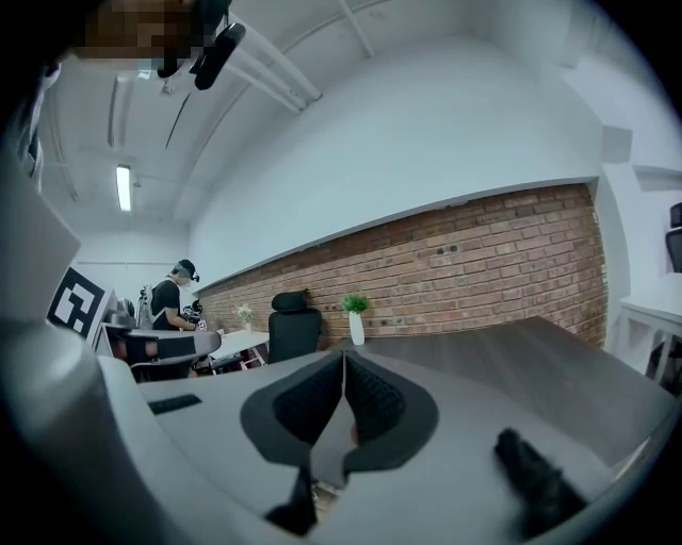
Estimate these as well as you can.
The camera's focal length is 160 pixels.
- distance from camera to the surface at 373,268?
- ~98.1 cm
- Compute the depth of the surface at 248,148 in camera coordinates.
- ~158.8 cm
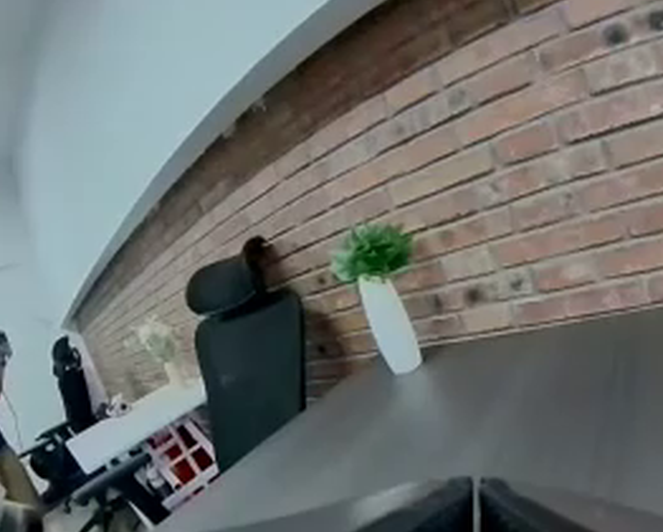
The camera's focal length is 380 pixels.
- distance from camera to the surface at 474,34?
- ~58.3 cm
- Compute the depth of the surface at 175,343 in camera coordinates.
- ~170.2 cm
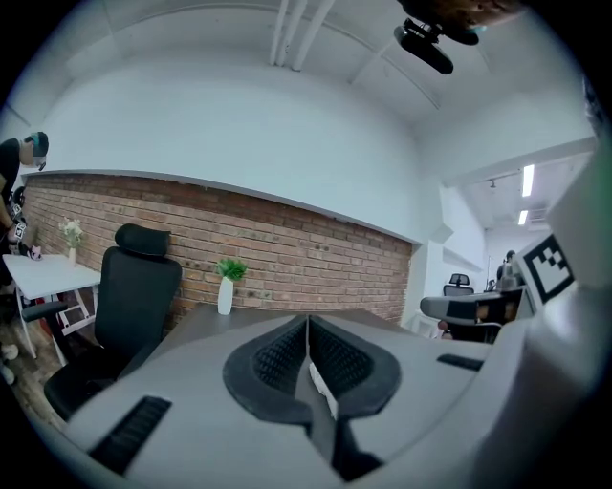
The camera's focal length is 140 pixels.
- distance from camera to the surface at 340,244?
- ~105.9 cm
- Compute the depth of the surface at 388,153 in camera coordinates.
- ~116.1 cm
